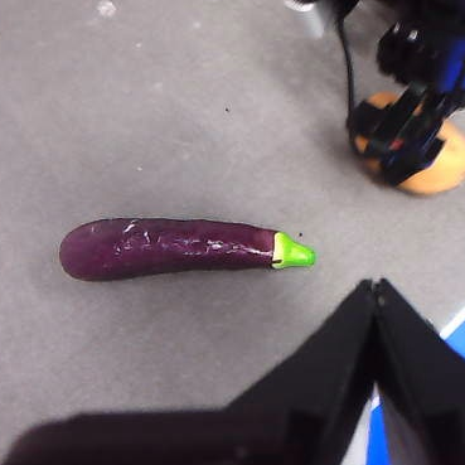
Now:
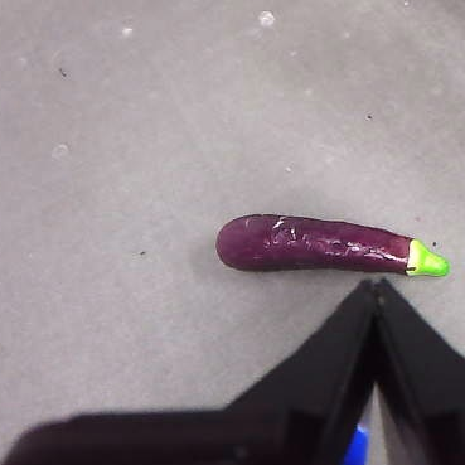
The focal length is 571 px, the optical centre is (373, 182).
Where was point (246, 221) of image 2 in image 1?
[92, 227]
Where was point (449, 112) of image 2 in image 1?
[308, 102]
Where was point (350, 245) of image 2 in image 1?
[211, 243]
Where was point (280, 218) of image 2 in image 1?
[131, 221]
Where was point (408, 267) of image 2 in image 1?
[274, 260]
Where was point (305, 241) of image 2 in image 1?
[160, 243]
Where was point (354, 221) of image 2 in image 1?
[215, 218]
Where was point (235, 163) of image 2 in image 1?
[78, 165]
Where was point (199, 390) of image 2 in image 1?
[51, 414]
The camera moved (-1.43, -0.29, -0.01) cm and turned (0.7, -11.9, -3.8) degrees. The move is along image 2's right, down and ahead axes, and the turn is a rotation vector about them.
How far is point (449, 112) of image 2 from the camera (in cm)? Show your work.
Same point in image 1: (308, 102)
Lens distortion: small
Without the rotation = (308, 102) rotated by (-0.7, 11.9, 3.8) degrees = (432, 109)
Shift in x = 432 - 449 = -17 px
Pixels from centre = 432 - 373 = 59 px
Depth = (focal length × move right - pixels from centre × move ahead) / shift = (571 × (-1.43) - 59 × (-0.01)) / (-17) = (-816.53 - (-0.59)) / (-17) = -815.94 / (-17) = 48.0 cm
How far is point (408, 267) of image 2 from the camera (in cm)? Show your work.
Same point in image 1: (274, 260)
Lens distortion: small
Without the rotation = (274, 260) rotated by (-0.7, 11.9, 3.8) degrees = (388, 263)
Shift in x = 388 - 408 = -20 px
Pixels from centre = 388 - 373 = 15 px
Depth = (focal length × move right - pixels from centre × move ahead) / shift = (571 × (-1.43) - 15 × (-0.01)) / (-20) = (-816.53 - (-0.15)) / (-20) = -816.38 / (-20) = 40.8 cm
